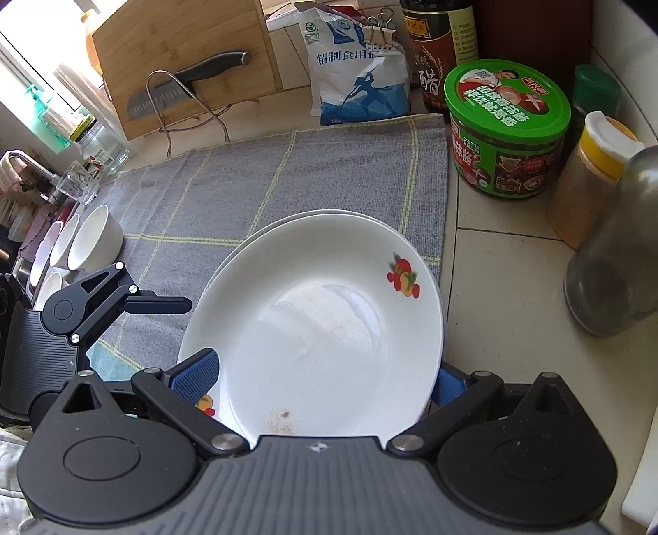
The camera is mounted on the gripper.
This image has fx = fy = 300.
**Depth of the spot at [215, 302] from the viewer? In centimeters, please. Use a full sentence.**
The spot at [215, 302] is at a depth of 18.1 centimeters.

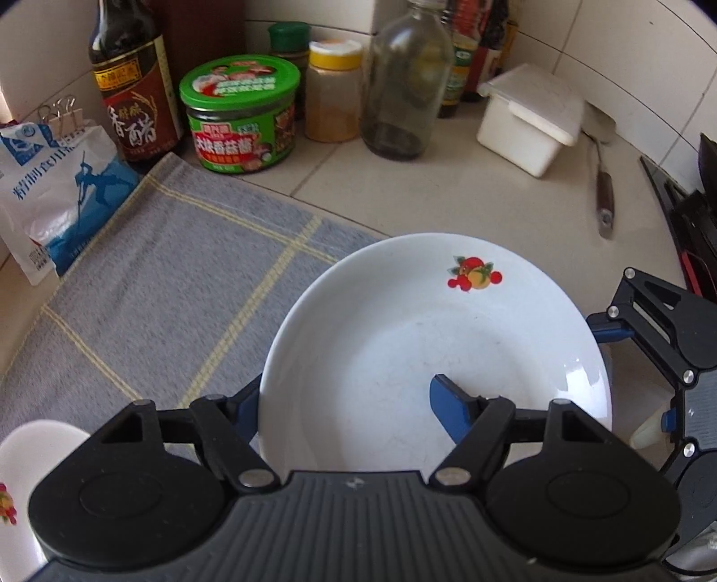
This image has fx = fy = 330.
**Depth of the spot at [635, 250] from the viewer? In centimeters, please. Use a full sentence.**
The spot at [635, 250] is at a depth of 29.2 centimeters.

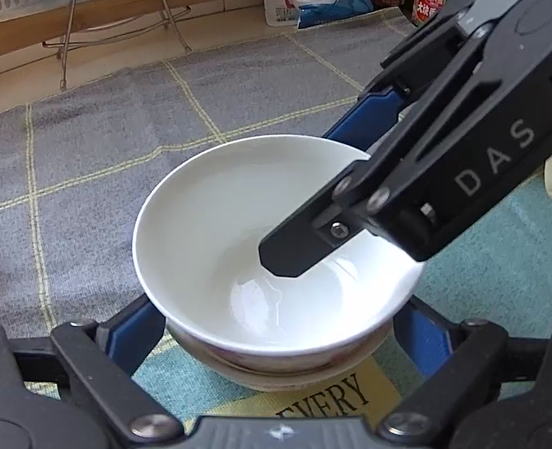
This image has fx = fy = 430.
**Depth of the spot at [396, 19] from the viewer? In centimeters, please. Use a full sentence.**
The spot at [396, 19] is at a depth of 51.7 centimeters.

